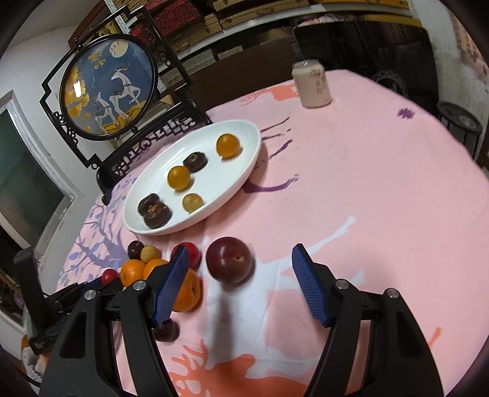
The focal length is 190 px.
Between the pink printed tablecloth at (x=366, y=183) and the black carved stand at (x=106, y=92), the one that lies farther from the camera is the black carved stand.
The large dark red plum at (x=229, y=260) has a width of 4.1 cm.
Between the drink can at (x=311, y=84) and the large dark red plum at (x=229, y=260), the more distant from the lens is the drink can.
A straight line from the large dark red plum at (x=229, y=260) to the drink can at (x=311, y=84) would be 32.2 cm long.
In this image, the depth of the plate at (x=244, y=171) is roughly 20.2 cm.
